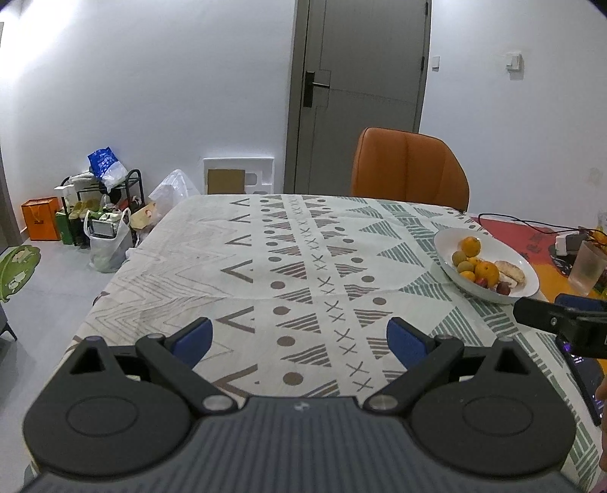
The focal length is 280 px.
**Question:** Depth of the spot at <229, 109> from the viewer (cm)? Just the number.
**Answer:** 156.4

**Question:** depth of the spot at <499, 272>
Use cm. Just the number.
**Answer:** 36.6

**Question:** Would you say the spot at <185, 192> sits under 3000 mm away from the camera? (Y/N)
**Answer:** Y

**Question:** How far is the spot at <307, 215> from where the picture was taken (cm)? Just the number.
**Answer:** 54.8

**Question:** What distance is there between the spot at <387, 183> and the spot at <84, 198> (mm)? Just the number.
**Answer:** 2084

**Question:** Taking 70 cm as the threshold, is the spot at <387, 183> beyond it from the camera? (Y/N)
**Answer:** Y

